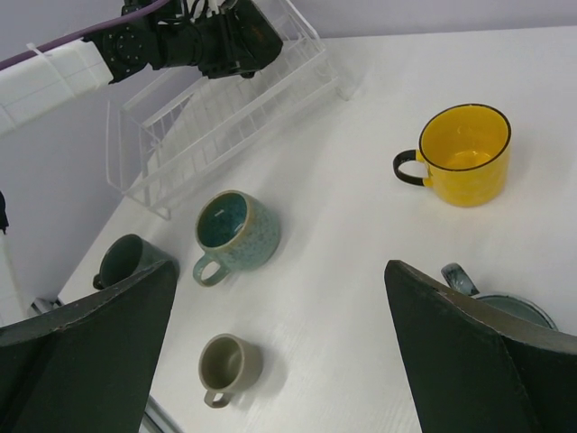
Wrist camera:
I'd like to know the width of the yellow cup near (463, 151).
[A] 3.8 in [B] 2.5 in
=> A
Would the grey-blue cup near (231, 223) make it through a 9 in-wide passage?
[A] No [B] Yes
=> B
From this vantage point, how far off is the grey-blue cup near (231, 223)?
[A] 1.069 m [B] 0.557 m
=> B
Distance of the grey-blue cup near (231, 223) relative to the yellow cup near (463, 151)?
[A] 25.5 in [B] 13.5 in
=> B
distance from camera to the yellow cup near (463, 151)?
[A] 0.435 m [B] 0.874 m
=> A
